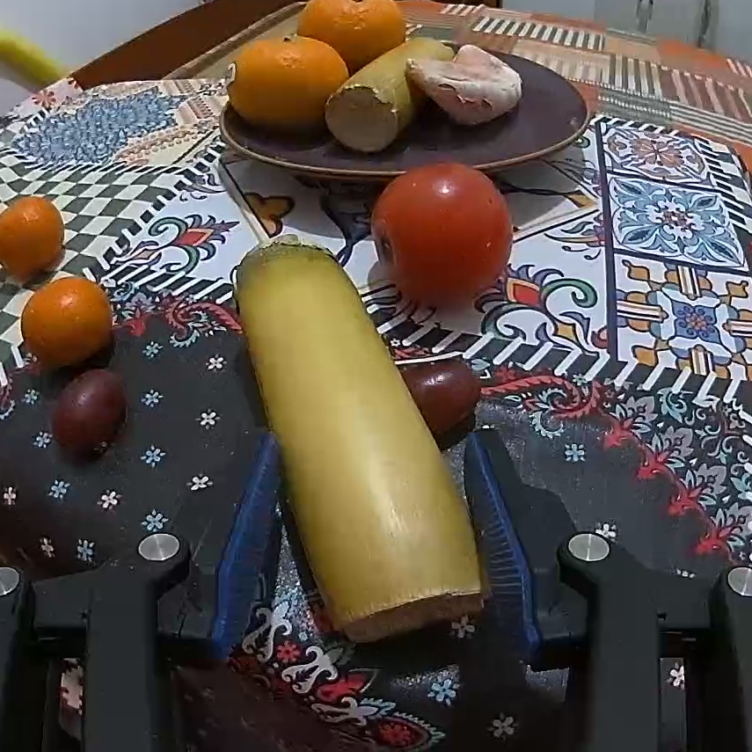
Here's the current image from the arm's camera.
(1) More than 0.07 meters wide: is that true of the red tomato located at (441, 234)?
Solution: Nope.
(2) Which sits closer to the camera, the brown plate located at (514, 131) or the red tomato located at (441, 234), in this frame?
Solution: The red tomato is in front.
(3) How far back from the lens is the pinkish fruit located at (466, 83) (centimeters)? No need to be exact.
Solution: Roughly 24 centimeters from the viewpoint.
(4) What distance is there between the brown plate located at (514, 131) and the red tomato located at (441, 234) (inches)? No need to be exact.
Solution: About 5 inches, straight-line.
